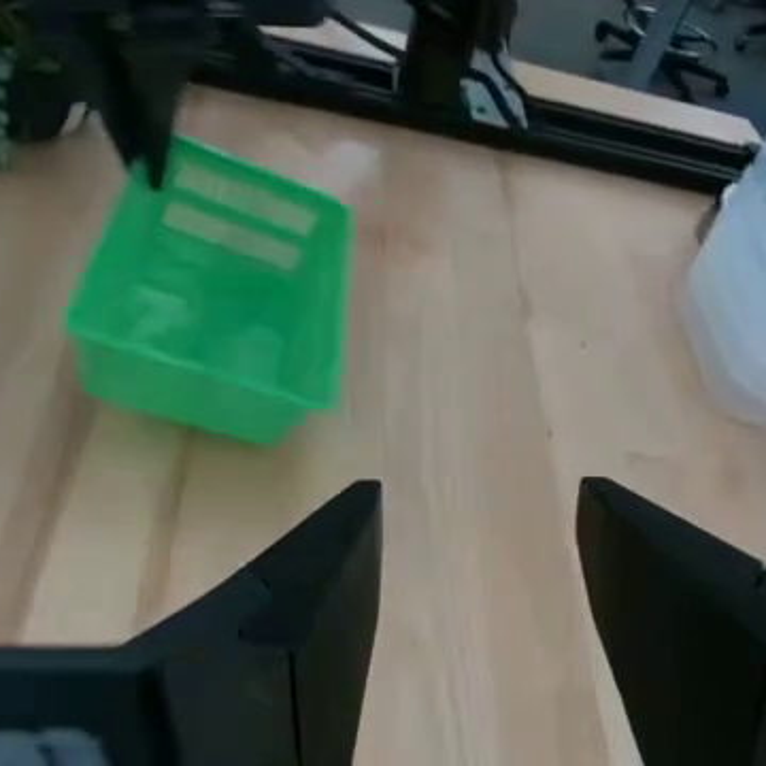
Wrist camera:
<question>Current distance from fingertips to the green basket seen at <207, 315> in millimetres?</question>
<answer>It measures 298 millimetres.</answer>
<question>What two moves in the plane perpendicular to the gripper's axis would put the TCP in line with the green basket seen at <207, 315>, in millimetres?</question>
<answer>Shift 122 millimetres left and 39 millimetres down.</answer>
